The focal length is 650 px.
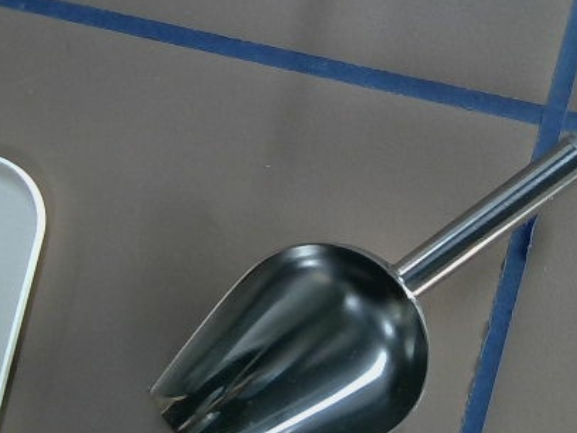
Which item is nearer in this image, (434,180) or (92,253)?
(434,180)

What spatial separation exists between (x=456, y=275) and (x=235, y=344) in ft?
0.38

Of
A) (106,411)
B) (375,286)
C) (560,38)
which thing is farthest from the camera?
(106,411)

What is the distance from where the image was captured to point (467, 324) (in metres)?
0.33

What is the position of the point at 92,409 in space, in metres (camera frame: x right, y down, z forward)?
(-0.106, 0.104, 0.352)

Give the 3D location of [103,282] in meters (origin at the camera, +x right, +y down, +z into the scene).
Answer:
(-0.099, 0.036, 0.353)

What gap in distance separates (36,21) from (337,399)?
257 millimetres

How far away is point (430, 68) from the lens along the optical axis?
33.2 cm

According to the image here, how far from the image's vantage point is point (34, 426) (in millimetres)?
356

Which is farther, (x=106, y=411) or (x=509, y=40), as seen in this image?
(x=106, y=411)

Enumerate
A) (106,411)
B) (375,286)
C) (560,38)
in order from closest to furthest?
(375,286), (560,38), (106,411)

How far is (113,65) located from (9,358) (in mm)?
167

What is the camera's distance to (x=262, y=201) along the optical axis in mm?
343

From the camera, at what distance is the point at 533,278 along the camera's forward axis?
322 millimetres

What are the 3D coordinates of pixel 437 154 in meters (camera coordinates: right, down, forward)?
(0.075, -0.031, 0.330)

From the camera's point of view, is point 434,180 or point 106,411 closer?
point 434,180

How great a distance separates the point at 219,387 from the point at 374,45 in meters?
0.19

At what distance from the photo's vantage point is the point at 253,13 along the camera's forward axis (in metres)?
0.34

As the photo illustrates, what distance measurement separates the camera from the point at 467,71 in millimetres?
329

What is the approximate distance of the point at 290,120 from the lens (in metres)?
0.34

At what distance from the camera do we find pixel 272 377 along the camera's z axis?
30.9 cm

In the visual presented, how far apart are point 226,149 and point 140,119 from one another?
5.0cm

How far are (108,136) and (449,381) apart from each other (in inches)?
8.66
